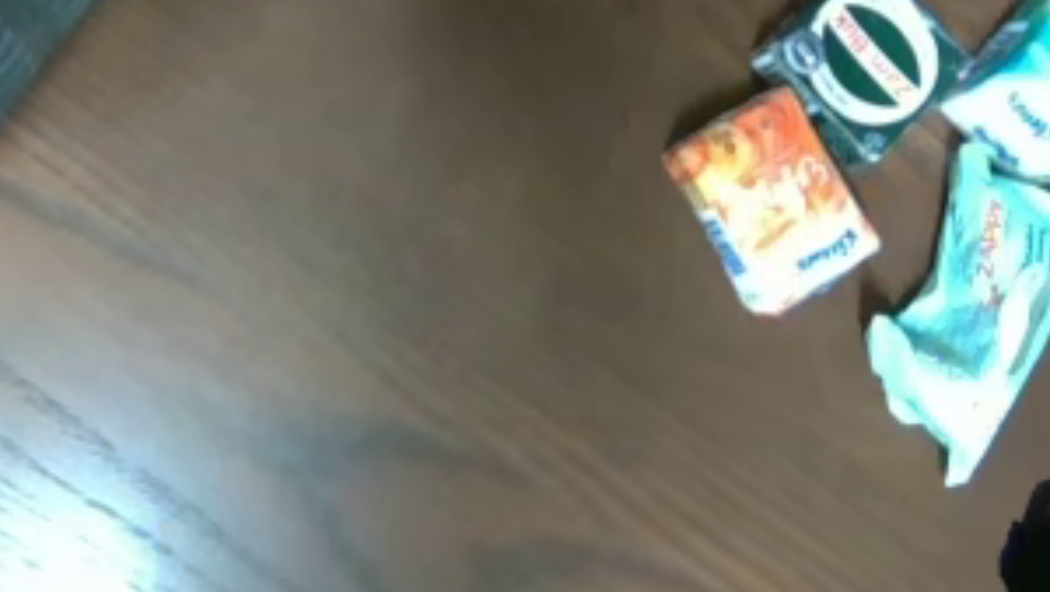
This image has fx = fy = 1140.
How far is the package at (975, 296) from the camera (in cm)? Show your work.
Real size: about 10.7 cm
Edge pixels: (902, 420), (1037, 191)
Size in pixels = sqrt((1037 - 902)^2 + (420 - 191)^2) = 266 px
Depth = focal length * real size / size in pixels = 1140 * 10.7 / 266 = 45.9 cm
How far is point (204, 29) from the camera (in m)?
0.436
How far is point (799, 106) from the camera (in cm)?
44.0
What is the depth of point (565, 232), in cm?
44.8
